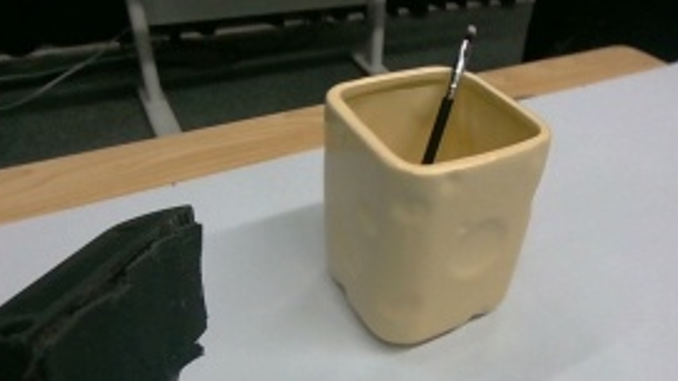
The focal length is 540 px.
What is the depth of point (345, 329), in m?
0.280
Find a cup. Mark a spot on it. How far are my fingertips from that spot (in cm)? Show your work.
Where the fingertips would meet: pixel (457, 248), depth ≈ 11.4 cm
Cup: pixel (427, 220), depth ≈ 21.6 cm
Forward = object depth − fingertip depth = 21.6 − 11.4 = 10.2 cm
Right of the fingertips ≈ -0.3 cm
Down from the fingertips ≈ -0.4 cm
Total distance = √(forward² + right² + down²) = √(10.2² + (-0.3)² + (-0.4)²) = 10.2 cm
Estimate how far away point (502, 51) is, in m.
2.241
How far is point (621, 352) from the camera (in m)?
0.286
